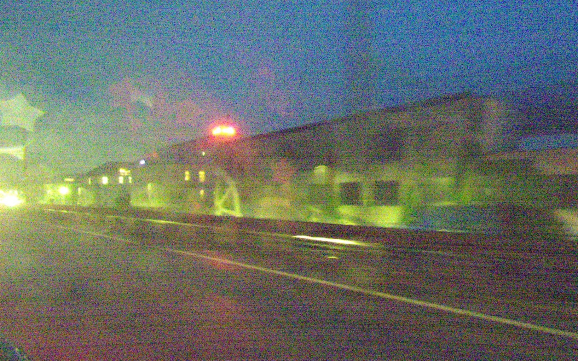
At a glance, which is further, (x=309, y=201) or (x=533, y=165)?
(x=309, y=201)

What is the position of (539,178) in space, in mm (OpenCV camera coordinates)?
(19357, -148, 26555)

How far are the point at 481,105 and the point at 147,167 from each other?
6786 centimetres

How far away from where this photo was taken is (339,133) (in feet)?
134

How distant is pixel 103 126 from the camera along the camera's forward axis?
3568 millimetres

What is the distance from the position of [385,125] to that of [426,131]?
4.58 meters

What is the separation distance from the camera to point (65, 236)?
12255 millimetres

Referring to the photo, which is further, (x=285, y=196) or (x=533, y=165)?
(x=285, y=196)

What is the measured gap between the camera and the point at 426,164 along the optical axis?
33123mm

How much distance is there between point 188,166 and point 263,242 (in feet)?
188

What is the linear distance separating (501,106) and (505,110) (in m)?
1.27

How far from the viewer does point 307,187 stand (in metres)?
44.7

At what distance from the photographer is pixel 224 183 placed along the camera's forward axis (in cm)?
5904

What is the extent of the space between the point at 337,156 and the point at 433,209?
46.5 ft

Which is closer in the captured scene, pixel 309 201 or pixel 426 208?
pixel 426 208

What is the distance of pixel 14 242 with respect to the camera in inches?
432

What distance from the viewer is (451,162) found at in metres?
31.5

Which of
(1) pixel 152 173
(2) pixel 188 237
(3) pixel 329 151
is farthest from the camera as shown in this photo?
(1) pixel 152 173

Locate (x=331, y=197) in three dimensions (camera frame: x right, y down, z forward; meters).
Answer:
(5.14, 2.01, 41.90)

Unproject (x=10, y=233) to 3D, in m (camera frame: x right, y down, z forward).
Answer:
(-10.43, 1.93, 13.60)

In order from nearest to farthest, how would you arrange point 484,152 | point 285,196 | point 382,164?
point 484,152
point 382,164
point 285,196

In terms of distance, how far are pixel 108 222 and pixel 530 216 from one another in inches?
1151

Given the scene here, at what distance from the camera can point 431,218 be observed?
97.2 feet
